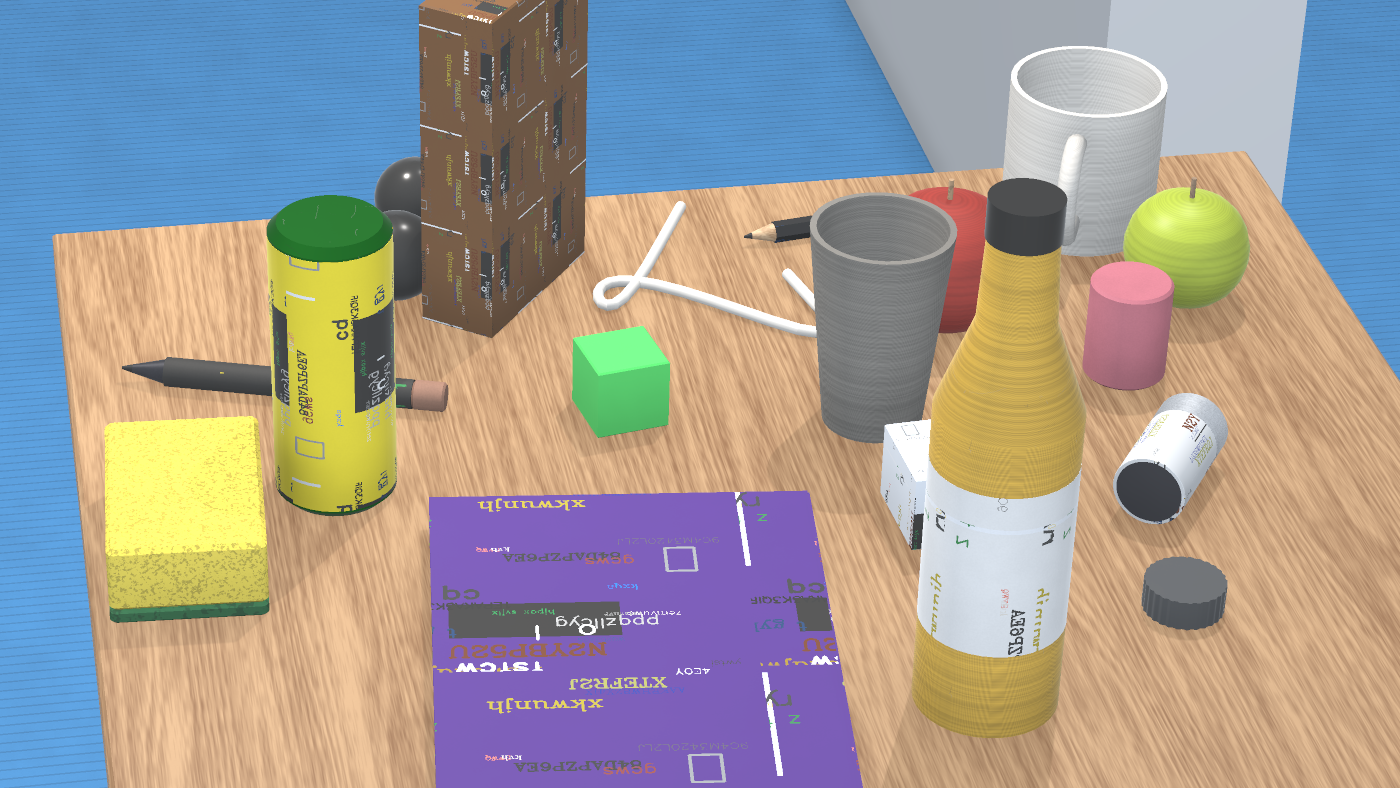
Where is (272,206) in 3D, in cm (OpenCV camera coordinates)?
(-38.0, -16.6, 332.2)

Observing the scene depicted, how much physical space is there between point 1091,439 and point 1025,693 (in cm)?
22.8

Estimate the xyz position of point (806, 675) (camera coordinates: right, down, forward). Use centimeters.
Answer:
(4.3, 11.4, 151.1)

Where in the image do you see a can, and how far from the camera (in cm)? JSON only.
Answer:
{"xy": [332, 354], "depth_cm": 157.4}

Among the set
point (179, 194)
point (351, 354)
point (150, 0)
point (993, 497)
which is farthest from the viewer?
point (150, 0)

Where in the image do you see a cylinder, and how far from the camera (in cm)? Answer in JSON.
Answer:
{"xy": [1128, 325], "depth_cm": 170.9}

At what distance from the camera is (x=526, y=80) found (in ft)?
5.617

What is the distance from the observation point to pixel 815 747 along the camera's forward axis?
1470mm

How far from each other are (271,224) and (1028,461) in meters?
0.349

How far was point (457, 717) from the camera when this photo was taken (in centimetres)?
148.0

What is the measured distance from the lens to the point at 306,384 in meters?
1.583

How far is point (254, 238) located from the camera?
5.989 feet

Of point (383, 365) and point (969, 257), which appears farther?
point (969, 257)

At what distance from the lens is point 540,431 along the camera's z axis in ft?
5.527

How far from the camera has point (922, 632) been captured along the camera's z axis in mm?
1497

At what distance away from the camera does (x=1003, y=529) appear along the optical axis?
1.447 meters

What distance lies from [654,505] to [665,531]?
0.020 metres

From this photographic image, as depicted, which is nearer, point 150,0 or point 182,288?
point 182,288

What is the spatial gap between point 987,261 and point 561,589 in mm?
257
